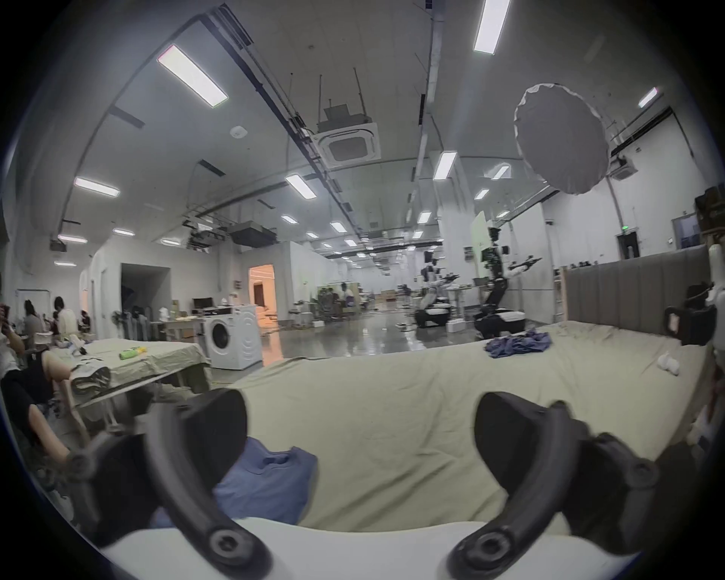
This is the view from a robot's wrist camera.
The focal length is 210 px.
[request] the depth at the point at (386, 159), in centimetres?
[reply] Depth: 602.7 centimetres.
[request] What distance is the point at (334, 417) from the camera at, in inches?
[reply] 20.9 inches from the camera.
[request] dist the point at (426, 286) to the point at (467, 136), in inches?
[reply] About 186.1 inches apart.
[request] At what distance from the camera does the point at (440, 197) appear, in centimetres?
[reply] It's about 611.2 centimetres away.
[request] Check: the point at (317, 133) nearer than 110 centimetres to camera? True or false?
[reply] False.
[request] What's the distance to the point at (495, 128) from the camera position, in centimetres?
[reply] It's roughly 407.1 centimetres from the lens.
